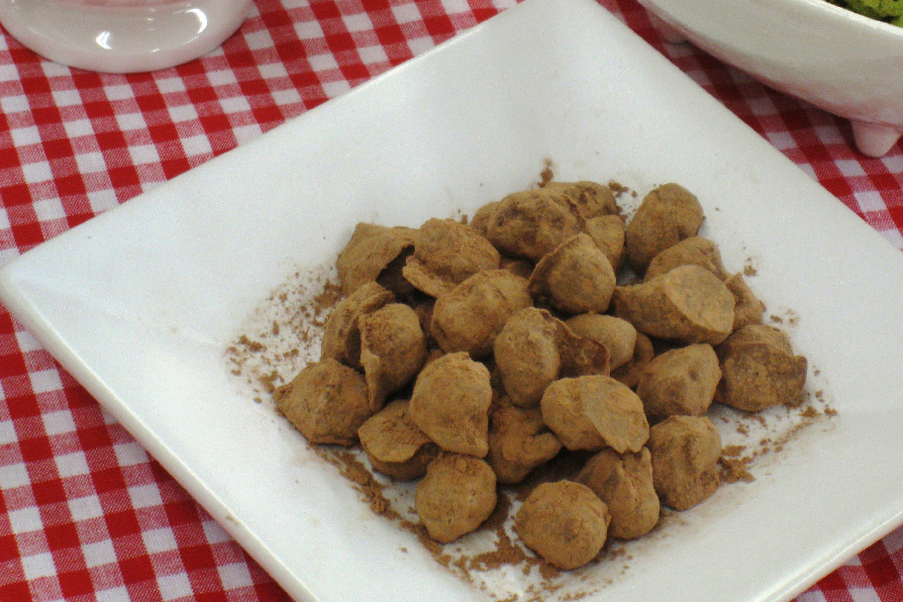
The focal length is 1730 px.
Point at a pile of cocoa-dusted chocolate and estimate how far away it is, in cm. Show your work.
Pixel: (545, 360)
Opposite edges: (274, 393), (798, 356)
Size in pixels = √((798 - 274)² + (393 - 356)²) = 525 px
Real size ≈ 12.8 cm
Depth = focal length × real size / size in pixels = 1730 × 12.8 / 525 = 42.2 cm
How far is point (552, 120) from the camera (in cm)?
49.6
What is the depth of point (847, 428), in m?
0.43
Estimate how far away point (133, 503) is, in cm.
42.7
